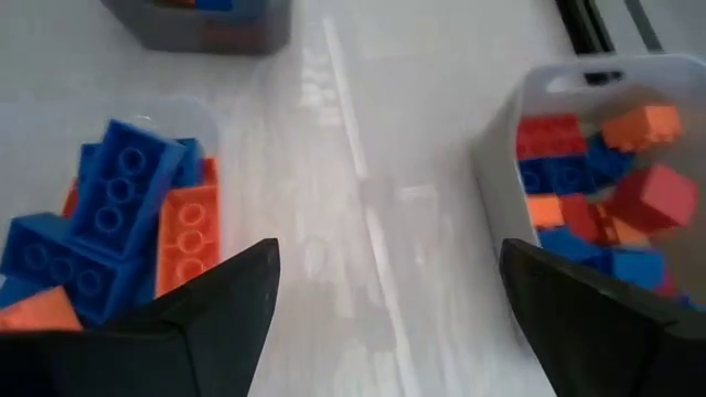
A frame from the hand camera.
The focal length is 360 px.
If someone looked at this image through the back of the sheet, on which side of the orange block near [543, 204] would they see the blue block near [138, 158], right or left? right
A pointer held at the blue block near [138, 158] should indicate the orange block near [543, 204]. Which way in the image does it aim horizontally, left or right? right
